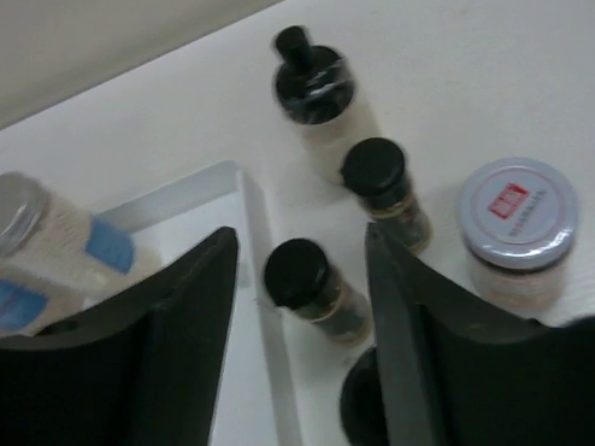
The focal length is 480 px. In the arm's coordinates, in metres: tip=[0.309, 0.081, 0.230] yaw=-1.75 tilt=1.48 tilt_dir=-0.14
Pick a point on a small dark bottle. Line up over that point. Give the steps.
Small dark bottle: pixel (375, 172)
Where the gripper would land: (429, 372)
Offset right in the picture ≈ 0.001 m
Offset up in the picture ≈ 0.090 m
Picture right, in the arm's axes = (cos(yaw), sin(yaw)) = (cos(-1.75), sin(-1.75)) = (-0.178, -0.984)
Picture up, in the arm's axes = (-sin(yaw), cos(yaw)) = (0.984, -0.178)
Move = offset right × picture right + offset up × picture up = 0.001 × (-0.178, -0.984) + 0.090 × (0.984, -0.178) = (0.088, -0.017) m
Goal = tip + move = (0.309, 0.081) + (0.088, -0.017) = (0.397, 0.064) m
Length of the move = √(0.088² + (-0.017)²) = 0.090 m
Lined up before the move (within 0.02 m)? 0.090 ≥ 0.02, so no
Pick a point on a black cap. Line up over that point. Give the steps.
Black cap: pixel (296, 271)
Where the gripper would land: (429, 372)
Offset right in the picture ≈ -0.048 m
Offset up in the picture ≈ 0.036 m
Picture right, in the arm's axes = (cos(yaw), sin(yaw)) = (cos(-1.75), sin(-1.75)) = (-0.178, -0.984)
Picture up, in the arm's axes = (-sin(yaw), cos(yaw)) = (0.984, -0.178)
Move = offset right × picture right + offset up × picture up = -0.048 × (-0.178, -0.984) + 0.036 × (0.984, -0.178) = (0.044, 0.041) m
Goal = tip + move = (0.309, 0.081) + (0.044, 0.041) = (0.353, 0.122) m
Length of the move = √(0.044² + 0.041²) = 0.060 m
Lined up before the move (within 0.02 m)? 0.060 ≥ 0.02, so no
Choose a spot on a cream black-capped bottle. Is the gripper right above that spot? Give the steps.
Cream black-capped bottle: pixel (320, 98)
Where the gripper would land: (429, 372)
Offset right in the picture ≈ -0.030 m
Offset up in the picture ≈ 0.156 m
Picture right, in the arm's axes = (cos(yaw), sin(yaw)) = (cos(-1.75), sin(-1.75)) = (-0.178, -0.984)
Picture up, in the arm's axes = (-sin(yaw), cos(yaw)) = (0.984, -0.178)
Move = offset right × picture right + offset up × picture up = -0.030 × (-0.178, -0.984) + 0.156 × (0.984, -0.178) = (0.159, 0.002) m
Goal = tip + move = (0.309, 0.081) + (0.159, 0.002) = (0.468, 0.083) m
Length of the move = √(0.159² + 0.002²) = 0.159 m
Lined up (within 0.02 m)? 0.159 ≥ 0.02, so no
